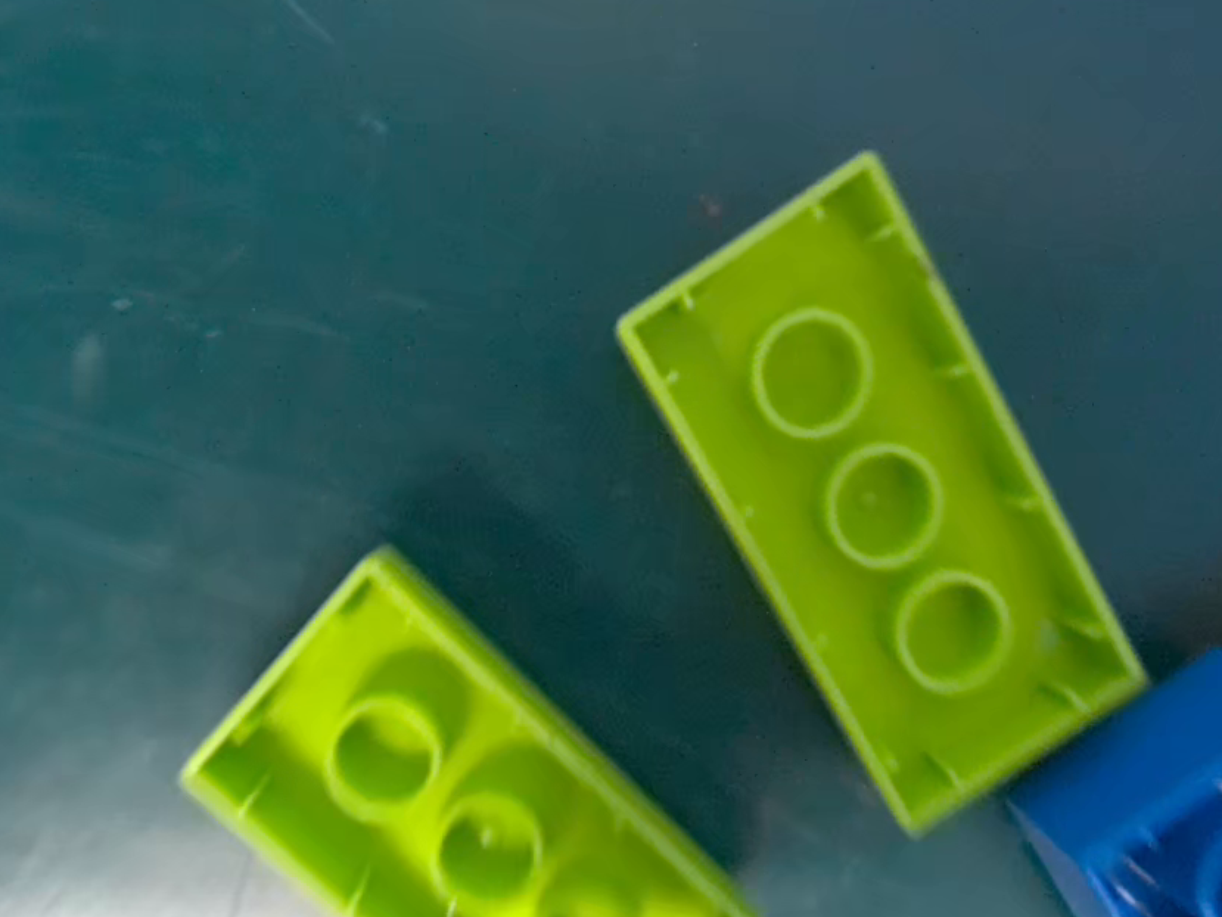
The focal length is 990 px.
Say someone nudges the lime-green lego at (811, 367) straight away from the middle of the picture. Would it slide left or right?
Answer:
right
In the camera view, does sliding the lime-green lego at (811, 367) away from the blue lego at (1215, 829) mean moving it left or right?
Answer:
left
